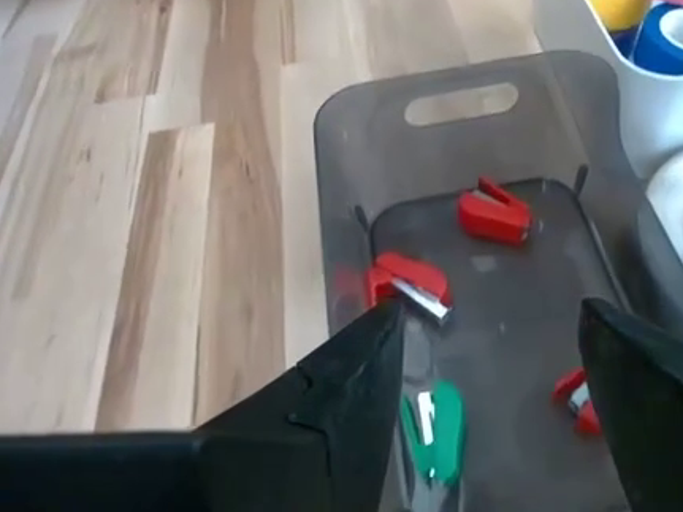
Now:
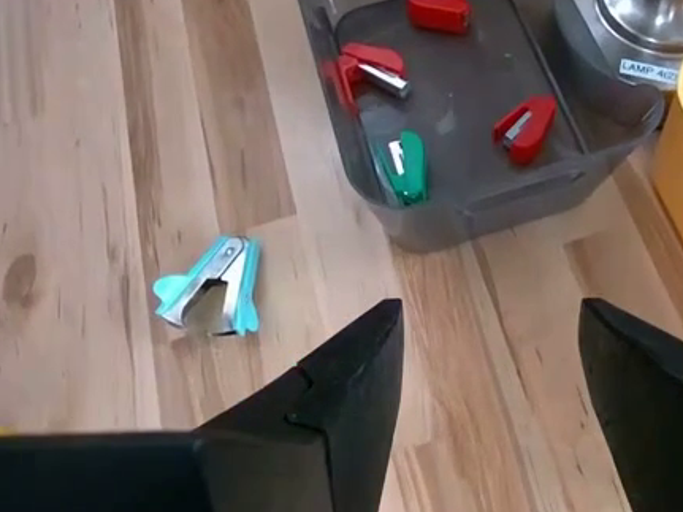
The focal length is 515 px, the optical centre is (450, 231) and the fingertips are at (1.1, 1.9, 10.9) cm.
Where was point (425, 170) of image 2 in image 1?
[461, 440]
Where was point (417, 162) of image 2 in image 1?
[452, 431]
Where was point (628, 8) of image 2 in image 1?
out of view
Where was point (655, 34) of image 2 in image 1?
out of view
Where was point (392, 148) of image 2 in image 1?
[421, 403]
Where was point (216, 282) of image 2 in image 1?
out of view
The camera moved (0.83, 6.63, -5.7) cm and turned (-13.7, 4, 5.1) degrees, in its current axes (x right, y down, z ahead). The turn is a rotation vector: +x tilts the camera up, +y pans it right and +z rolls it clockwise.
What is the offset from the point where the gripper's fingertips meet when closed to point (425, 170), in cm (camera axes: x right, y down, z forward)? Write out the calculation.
Match in image 1: (461, 440)
Lens distortion: small
Without the rotation = (461, 440) rotated by (13.7, -4, -5.1) degrees = (437, 307)
Shift in y = 307 − 170 = 137 px
Pixels from centre = 307 − 231 = 76 px
Depth = (focal length × move down − pixels from centre × move ahead) / shift = (515 × 6.63 − 76 × (-5.7)) / 137 = (3414.45 − (-433.2)) / 137 = 3847.65 / 137 = 28.1 cm
Right of the camera = (x − centre x) × depth / focal length = (425 − 450) × 28.1 / 515 = -1.4 cm
Down from the camera = (y − centre y) × depth / focal length = (170 − 231) × 28.1 / 515 = -3.3 cm
Offset = (right, down, depth) − fingertips = (-1.4, -3.3, 28.1) − (1.1, 1.9, 10.9) = (-2.5, -5.2, 17.2) cm
Would closing now pinch that exact spot? no
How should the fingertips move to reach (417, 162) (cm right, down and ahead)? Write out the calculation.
Match in image 1: (452, 431)
Lens distortion: small
Without the rotation = (452, 431) rotated by (13.7, -4, -5.1) degrees = (428, 300)
Shift in y = 300 − 162 = 138 px
Pixels from centre = 300 − 231 = 69 px
Depth = (focal length × move down − pixels from centre × move ahead) / shift = (515 × 6.63 − 69 × (-5.7)) / 138 = (3414.45 − (-393.3)) / 138 = 3807.75 / 138 = 27.6 cm
Right of the camera = (x − centre x) × depth / focal length = (417 − 450) × 27.6 / 515 = -1.8 cm
Down from the camera = (y − centre y) × depth / focal length = (162 − 231) × 27.6 / 515 = -3.7 cm
Offset = (right, down, depth) − fingertips = (-1.8, -3.7, 27.6) − (1.1, 1.9, 10.9) = (-2.9, -5.6, 16.7) cm
Would closing now pinch that exact spot? no
